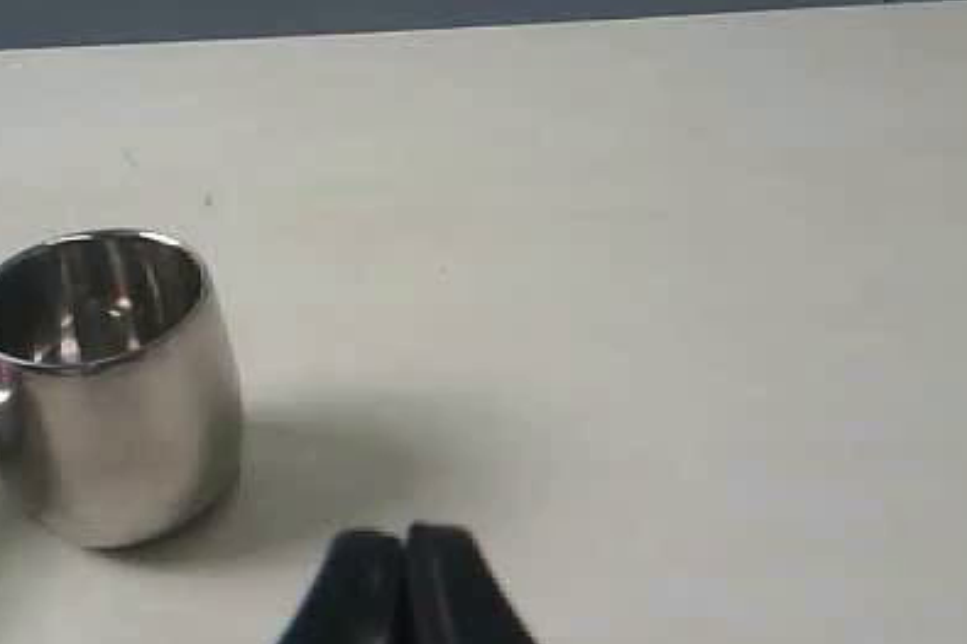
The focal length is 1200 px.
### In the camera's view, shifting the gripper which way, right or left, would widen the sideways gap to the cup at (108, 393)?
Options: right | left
right

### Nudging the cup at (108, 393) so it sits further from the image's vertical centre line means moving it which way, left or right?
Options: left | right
left

